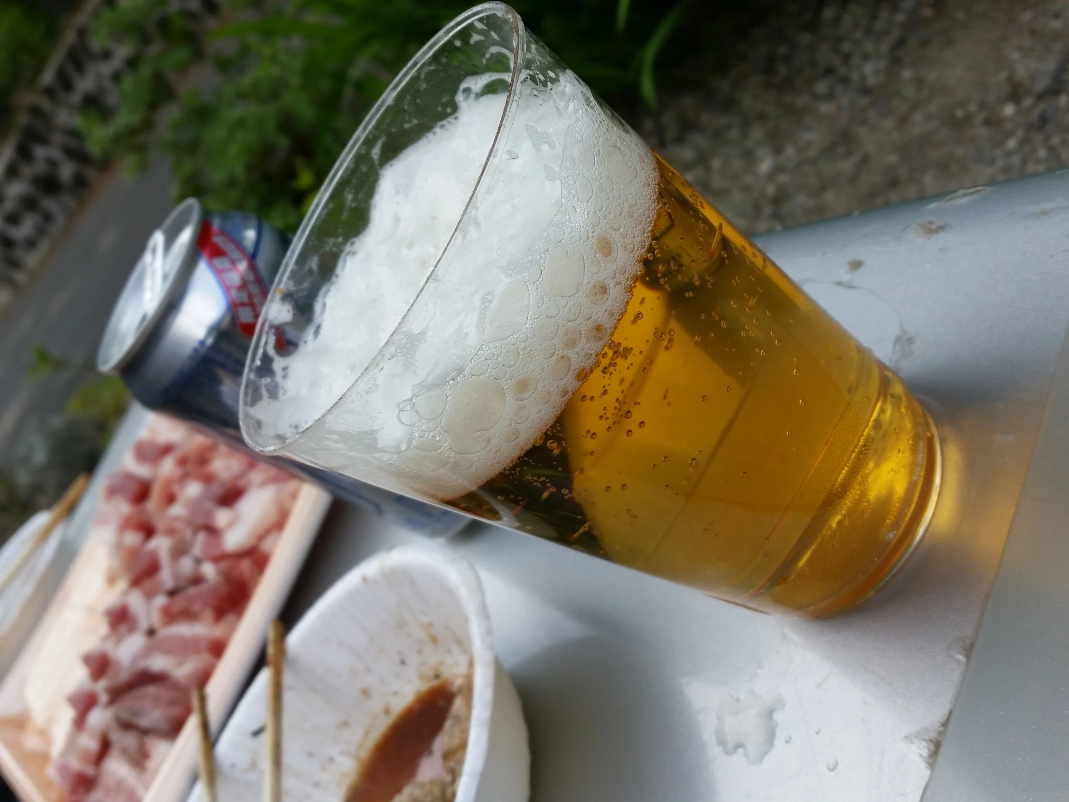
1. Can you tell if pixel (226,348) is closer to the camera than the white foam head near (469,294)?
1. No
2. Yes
1
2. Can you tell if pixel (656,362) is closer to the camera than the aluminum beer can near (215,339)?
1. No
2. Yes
2
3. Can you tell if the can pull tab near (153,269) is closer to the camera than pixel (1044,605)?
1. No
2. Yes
1
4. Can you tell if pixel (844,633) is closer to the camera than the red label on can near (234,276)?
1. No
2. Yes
2
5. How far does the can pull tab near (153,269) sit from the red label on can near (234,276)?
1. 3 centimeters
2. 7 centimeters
1
